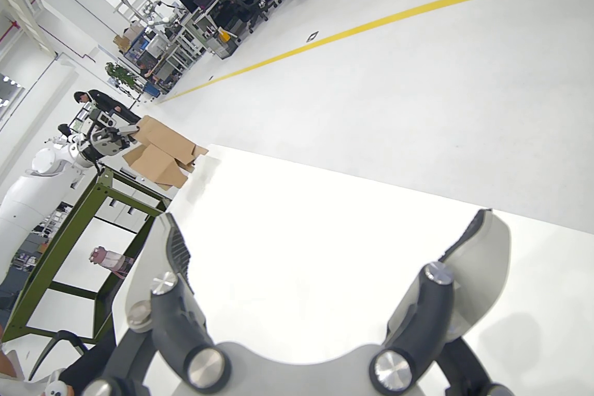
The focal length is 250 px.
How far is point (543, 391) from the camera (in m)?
0.155
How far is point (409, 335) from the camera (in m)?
0.061
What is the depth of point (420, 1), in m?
1.604
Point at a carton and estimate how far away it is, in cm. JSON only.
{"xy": [164, 152], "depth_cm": 63.7}
